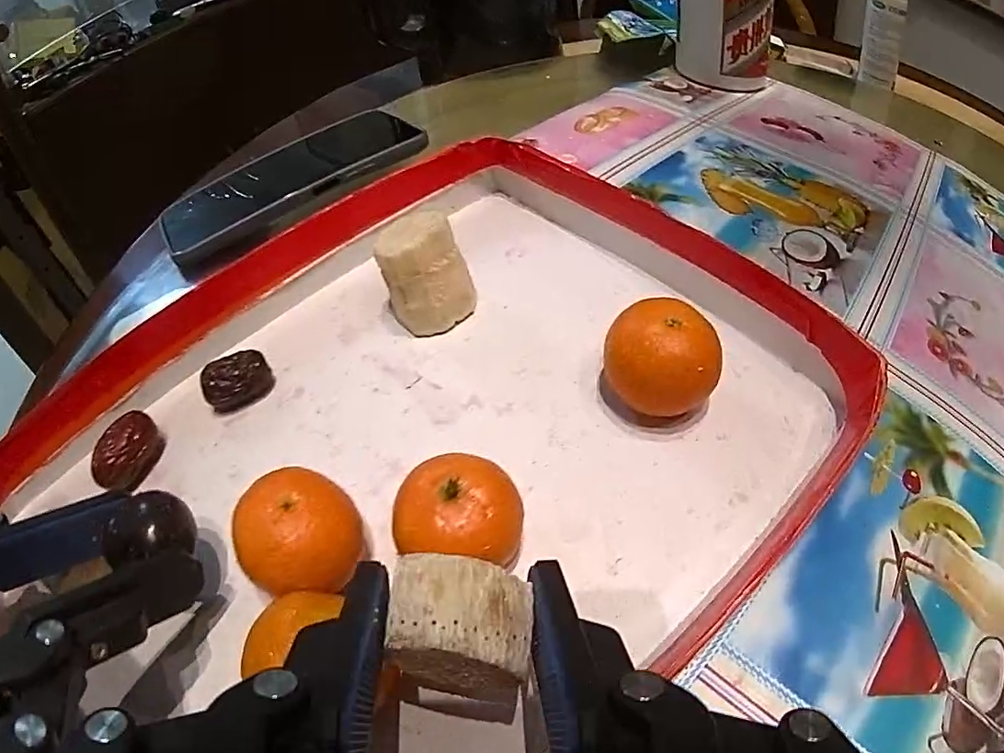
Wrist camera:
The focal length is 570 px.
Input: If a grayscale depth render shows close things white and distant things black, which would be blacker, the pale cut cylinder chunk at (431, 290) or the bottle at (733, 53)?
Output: The bottle.
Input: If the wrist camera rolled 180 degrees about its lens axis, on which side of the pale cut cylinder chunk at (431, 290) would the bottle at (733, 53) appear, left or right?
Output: Left.
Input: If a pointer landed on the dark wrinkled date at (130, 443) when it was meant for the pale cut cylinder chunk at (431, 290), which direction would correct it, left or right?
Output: Right.
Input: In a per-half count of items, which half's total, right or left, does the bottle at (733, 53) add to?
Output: Right.
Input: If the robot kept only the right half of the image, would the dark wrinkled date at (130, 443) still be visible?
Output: No.
